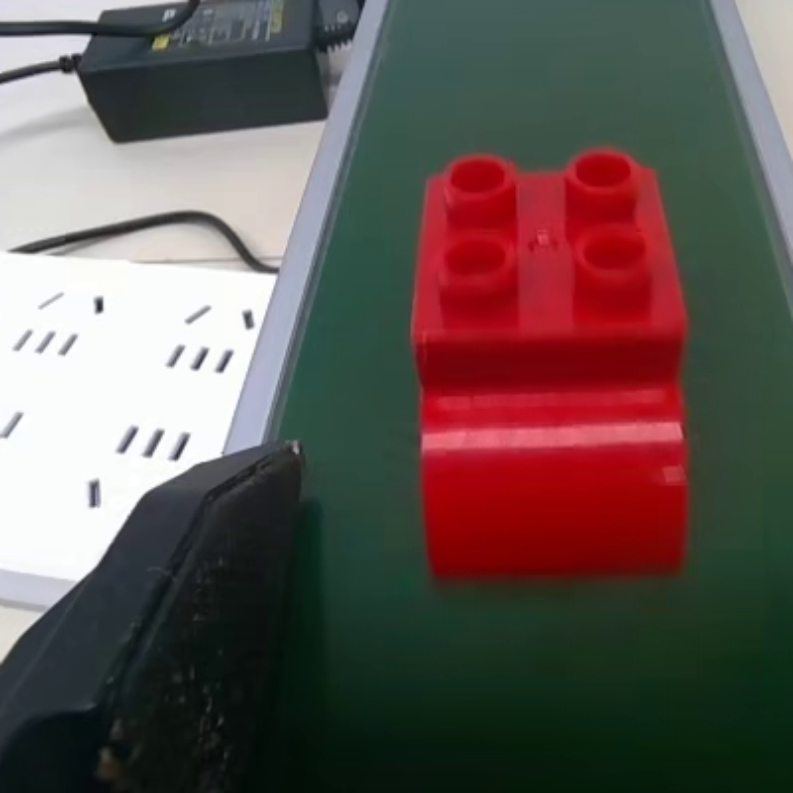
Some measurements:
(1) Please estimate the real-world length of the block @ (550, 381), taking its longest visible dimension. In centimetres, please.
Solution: Roughly 5.5 cm.
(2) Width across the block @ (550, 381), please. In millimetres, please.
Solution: 32 mm, roughly.
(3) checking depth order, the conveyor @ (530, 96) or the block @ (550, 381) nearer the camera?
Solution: The nearer one is the block.
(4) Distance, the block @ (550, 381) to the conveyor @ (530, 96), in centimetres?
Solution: Somewhere around 10.3 cm.
